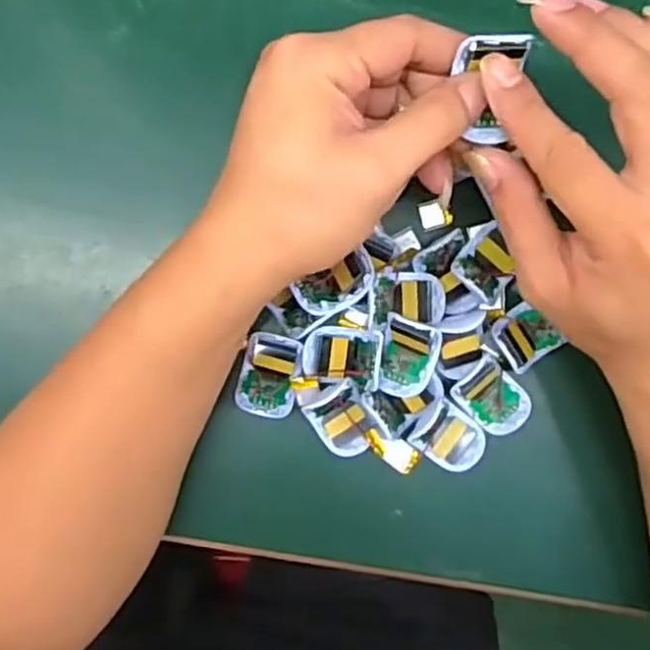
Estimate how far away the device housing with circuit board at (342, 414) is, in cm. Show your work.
Endpoints: (318, 387), (358, 455)
True size ≈ 4.1 cm
Size in pixels = √((358 − 318)² + (455 − 387)²) = 79 px
Focal length ≈ 720 px
Distance = focal length × true size / size in pixels = 720 × 4.1 / 79 = 37.4 cm
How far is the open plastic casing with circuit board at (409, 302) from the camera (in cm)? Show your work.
Endpoints: (375, 299), (445, 299)
True size ≈ 3.6 cm
Size in pixels = 445 − 375 = 70 px
Distance = focal length × true size / size in pixels = 720 × 3.6 / 70 = 37.0 cm
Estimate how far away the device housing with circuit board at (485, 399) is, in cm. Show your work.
Endpoints: (468, 374), (522, 426)
True size ≈ 4.0 cm
Size in pixels = √((522 − 468)² + (426 − 374)²) = 75 px
Distance = focal length × true size / size in pixels = 720 × 4.0 / 75 = 38.4 cm
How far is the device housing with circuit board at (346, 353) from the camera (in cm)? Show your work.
Endpoints: (302, 356), (379, 356)
True size ≈ 4.0 cm
Size in pixels = 379 − 302 = 77 px
Distance = focal length × true size / size in pixels = 720 × 4.0 / 77 = 37.4 cm
